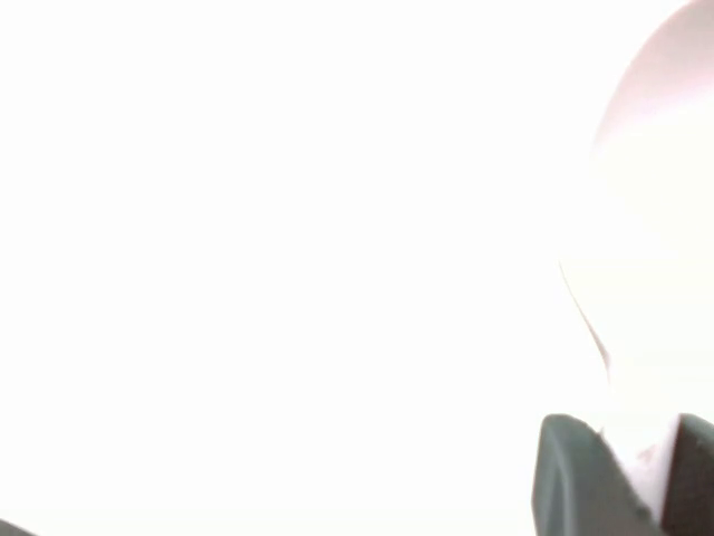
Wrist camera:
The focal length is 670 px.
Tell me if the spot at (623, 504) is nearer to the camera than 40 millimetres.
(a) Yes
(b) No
(b)

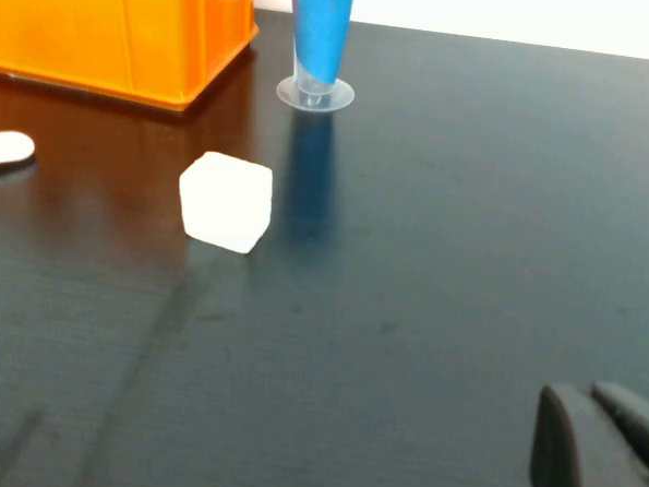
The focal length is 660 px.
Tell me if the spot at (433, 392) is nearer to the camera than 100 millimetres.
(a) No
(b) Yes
(a)

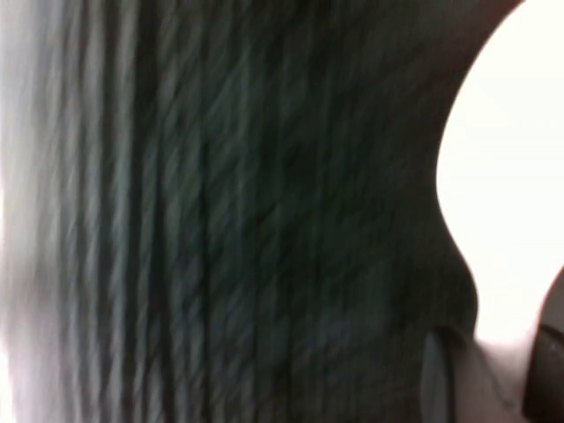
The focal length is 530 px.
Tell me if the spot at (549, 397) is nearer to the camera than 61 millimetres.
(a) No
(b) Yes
(a)

